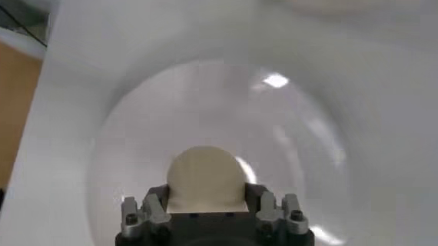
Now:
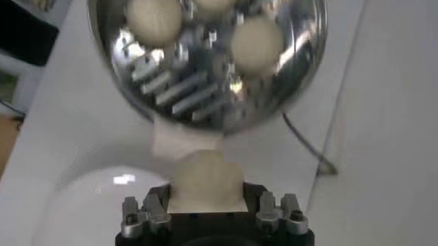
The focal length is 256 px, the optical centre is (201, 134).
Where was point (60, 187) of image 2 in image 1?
[122, 95]
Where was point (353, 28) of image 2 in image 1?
out of view
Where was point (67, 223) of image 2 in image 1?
[136, 146]
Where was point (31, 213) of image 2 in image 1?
[84, 133]
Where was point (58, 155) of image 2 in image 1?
[117, 48]
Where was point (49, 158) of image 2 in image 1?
[104, 53]
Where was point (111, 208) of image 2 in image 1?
[199, 125]
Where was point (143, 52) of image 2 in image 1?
out of view
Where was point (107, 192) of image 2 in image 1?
[192, 100]
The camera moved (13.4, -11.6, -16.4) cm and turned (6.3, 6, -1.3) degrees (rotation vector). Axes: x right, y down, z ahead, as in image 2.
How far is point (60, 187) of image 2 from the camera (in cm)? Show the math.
In image 1: (122, 95)
Lens distortion: small
Without the rotation = (122, 95) rotated by (-6.3, -6, 1.3) degrees = (93, 120)
Shift in y = 120 − 187 = -67 px
Pixels from centre = 120 − 134 = -14 px
Depth = (focal length × move down − pixels from centre × move ahead) ÷ shift = (256 × (-11.6) − (-14) × (-16.4)) ÷ (-67) = (-2969.6 − 229.6) ÷ (-67) = -3199.2 ÷ (-67) = 47.7 cm
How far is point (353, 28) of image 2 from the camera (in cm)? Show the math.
In image 1: out of view, so can't triangulate
Depth by eye ≈ 56.7 cm
